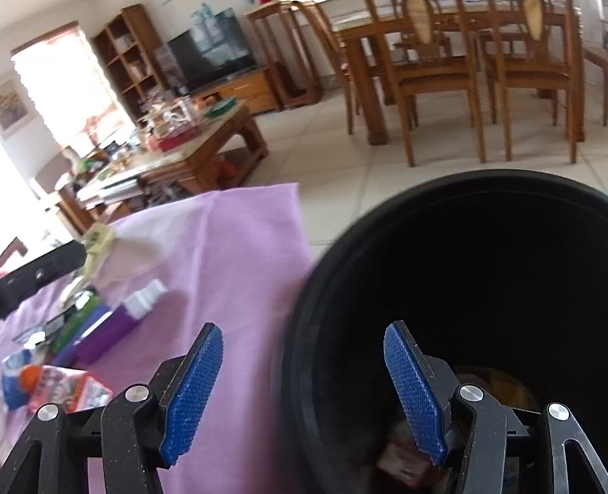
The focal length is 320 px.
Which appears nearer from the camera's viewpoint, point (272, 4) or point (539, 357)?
point (539, 357)

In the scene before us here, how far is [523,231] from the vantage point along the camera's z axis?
222mm

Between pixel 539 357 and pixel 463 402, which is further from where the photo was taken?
pixel 539 357

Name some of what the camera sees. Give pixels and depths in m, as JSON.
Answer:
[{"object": "coffee table", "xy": [189, 154], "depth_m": 1.644}, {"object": "cloth", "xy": [236, 269], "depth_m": 0.254}, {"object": "red carton", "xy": [63, 389], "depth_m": 0.180}, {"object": "purple bottle", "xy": [116, 326], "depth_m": 0.245}, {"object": "black bin", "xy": [507, 196], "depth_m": 0.214}]

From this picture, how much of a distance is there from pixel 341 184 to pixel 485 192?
1.517m

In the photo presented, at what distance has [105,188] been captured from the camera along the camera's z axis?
197.7 centimetres

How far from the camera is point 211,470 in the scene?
0.444 ft

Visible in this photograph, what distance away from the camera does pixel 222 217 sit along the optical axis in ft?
1.067

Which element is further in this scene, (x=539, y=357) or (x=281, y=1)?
(x=281, y=1)

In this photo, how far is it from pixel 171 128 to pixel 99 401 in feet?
6.912

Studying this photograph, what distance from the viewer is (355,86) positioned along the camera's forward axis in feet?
5.595

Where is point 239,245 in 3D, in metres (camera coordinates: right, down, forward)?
(-0.057, -0.002, 0.279)

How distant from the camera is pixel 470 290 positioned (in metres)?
0.276

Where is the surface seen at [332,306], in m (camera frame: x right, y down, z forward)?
(0.018, 0.038, 0.201)

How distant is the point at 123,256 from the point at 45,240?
3478mm

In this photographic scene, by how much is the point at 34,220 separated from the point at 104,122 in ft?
5.170

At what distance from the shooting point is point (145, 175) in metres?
1.773

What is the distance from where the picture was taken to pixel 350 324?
214 mm
